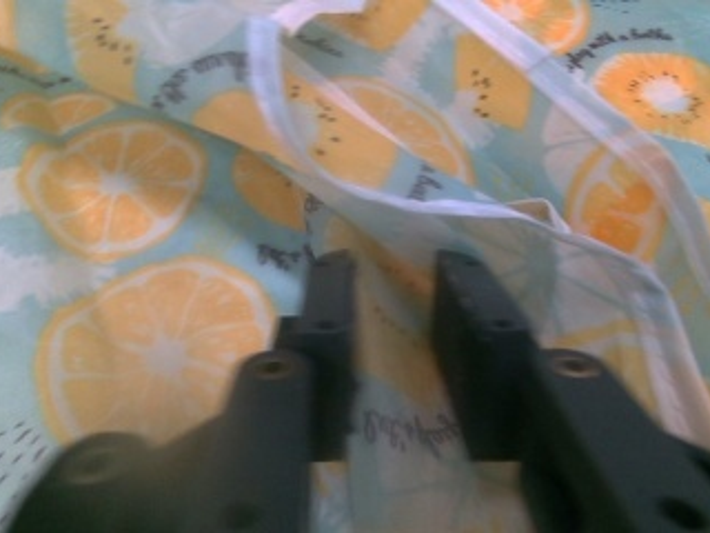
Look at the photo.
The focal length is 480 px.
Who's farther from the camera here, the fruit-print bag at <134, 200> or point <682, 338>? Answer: fruit-print bag at <134, 200>
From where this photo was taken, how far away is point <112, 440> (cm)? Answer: 6.2
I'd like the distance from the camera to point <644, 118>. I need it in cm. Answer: 14.1
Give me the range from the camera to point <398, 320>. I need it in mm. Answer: 93
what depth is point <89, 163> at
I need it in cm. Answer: 12.0
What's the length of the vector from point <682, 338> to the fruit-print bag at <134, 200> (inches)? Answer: 4.5
